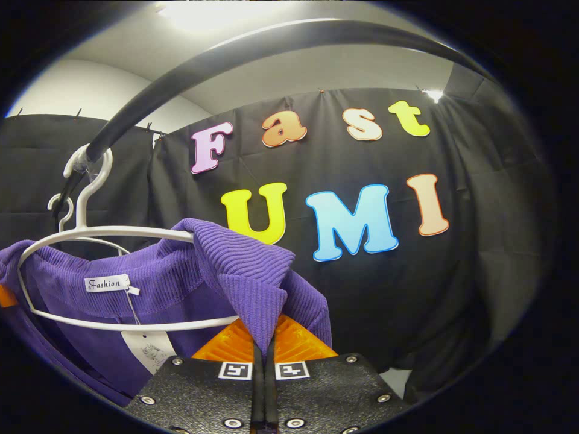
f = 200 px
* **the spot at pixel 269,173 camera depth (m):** 0.881
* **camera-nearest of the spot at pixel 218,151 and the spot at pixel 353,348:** spot at pixel 353,348
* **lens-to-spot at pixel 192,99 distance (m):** 2.103
